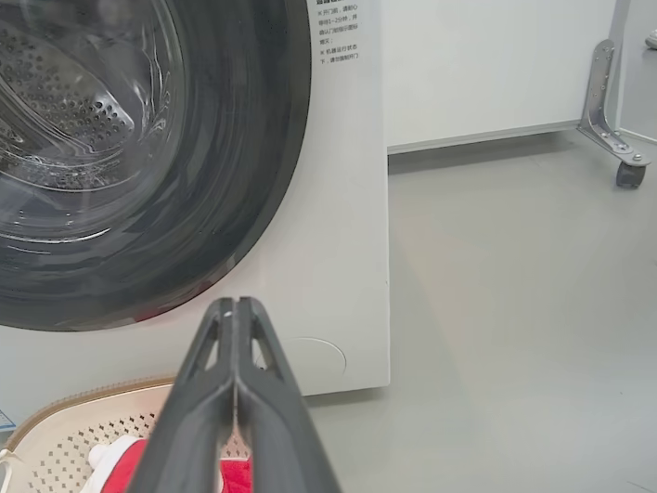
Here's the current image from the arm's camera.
please estimate depth for the spot at pixel (464,238)
In inches, please.
=> 37.4 inches
please estimate depth for the spot at pixel (152,324)
In inches, please.
=> 18.8 inches
please estimate depth for the spot at pixel (341,265)
In inches, please.
=> 19.2 inches
please estimate depth for the spot at pixel (425,79)
In inches, please.
=> 40.2 inches
please estimate depth for the spot at pixel (19,377)
In inches, please.
=> 19.8 inches
please estimate depth for the spot at pixel (108,7)
In inches, please.
=> 14.4 inches
Find the depth of the spot at pixel (529,474). In inches, please.
=> 20.9 inches
Checking: how far is the spot at pixel (152,324) from the spot at pixel (108,7)? In inches, please.
=> 11.8 inches
